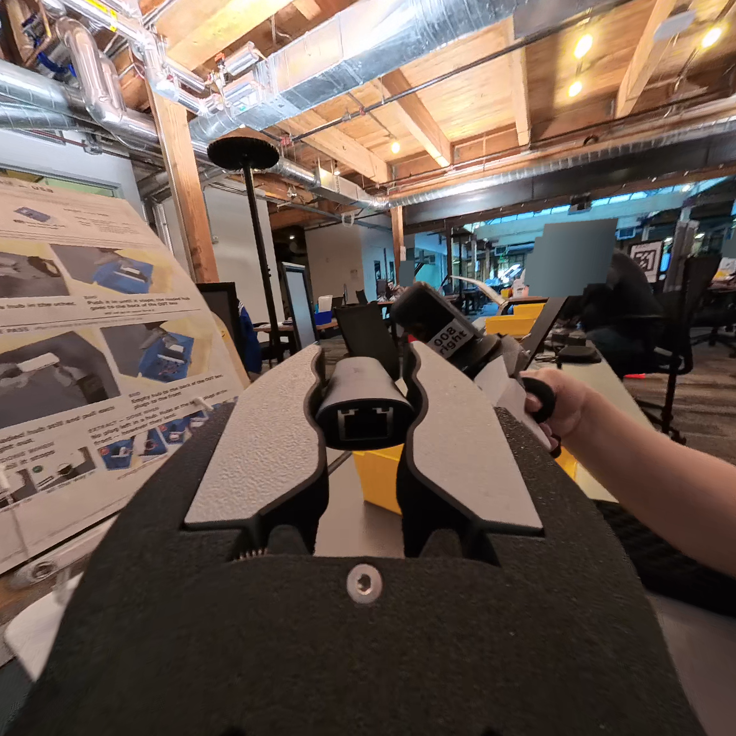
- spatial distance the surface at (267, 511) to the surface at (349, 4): 3.86m
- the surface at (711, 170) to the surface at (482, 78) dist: 4.14m
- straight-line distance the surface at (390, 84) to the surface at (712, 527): 4.44m
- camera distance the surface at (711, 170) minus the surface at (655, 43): 1.88m
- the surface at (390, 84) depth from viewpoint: 3.34m
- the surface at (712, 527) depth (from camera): 0.26m
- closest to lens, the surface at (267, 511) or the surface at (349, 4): the surface at (267, 511)
